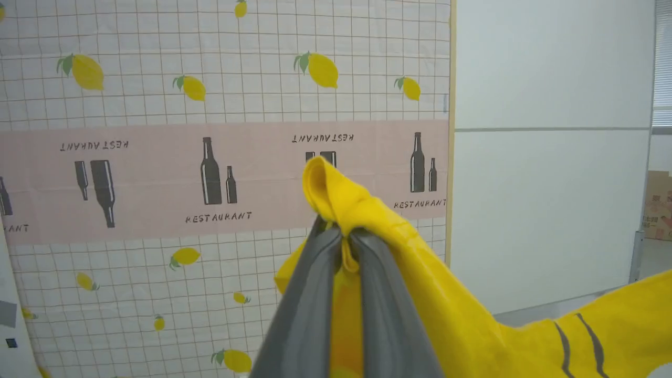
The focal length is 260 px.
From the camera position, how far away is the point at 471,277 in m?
1.052

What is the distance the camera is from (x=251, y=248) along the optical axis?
2.354 feet

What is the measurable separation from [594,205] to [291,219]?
135.9 cm

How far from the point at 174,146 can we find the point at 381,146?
21.88 inches

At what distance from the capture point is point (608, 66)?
1.026 meters

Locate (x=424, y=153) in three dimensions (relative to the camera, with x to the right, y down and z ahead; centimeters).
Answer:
(26.6, -8.0, 76.2)

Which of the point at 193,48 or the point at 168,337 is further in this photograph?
the point at 168,337

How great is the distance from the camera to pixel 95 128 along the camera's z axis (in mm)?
610

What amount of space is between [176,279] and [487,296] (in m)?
1.190

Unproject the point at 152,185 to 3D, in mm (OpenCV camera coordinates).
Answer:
(-475, 12, 652)

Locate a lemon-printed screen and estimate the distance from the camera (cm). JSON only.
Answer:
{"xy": [157, 94], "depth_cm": 62.6}

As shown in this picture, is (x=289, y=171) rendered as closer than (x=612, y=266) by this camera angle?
Yes

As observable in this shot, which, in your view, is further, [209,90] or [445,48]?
[445,48]

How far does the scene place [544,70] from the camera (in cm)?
97.7

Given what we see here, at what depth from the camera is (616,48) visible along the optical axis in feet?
3.345

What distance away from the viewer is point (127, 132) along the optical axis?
62.4 centimetres

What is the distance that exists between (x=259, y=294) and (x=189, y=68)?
641 mm

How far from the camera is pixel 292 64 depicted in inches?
26.31
